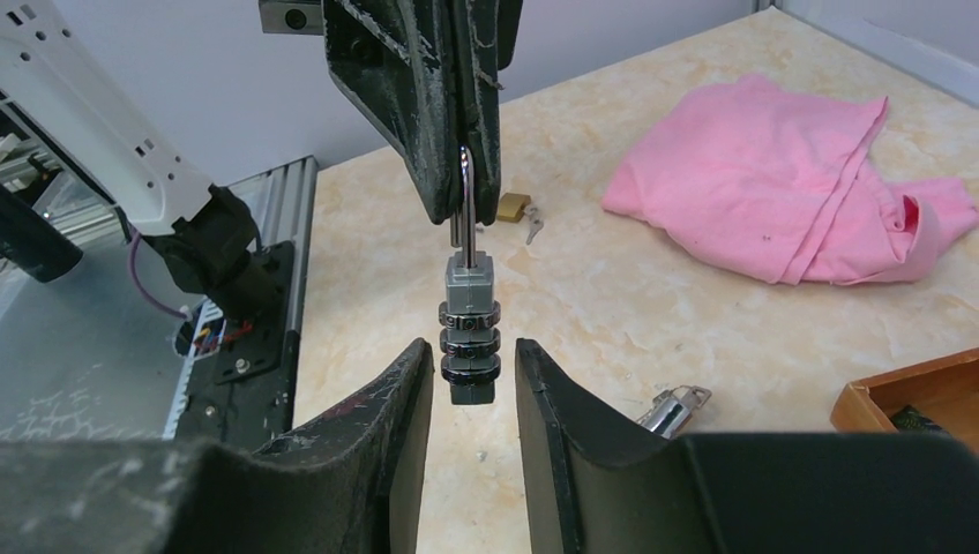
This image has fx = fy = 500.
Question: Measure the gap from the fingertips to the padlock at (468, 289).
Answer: around 4.6 cm

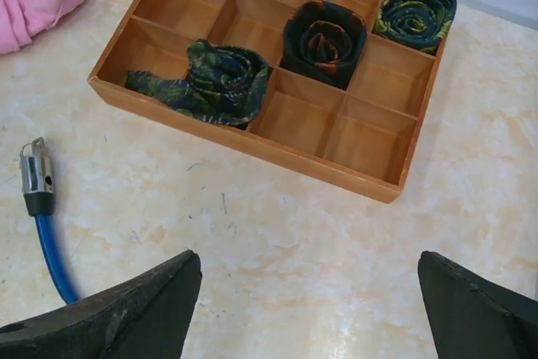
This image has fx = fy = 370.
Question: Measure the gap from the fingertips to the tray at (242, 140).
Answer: around 26.9 cm

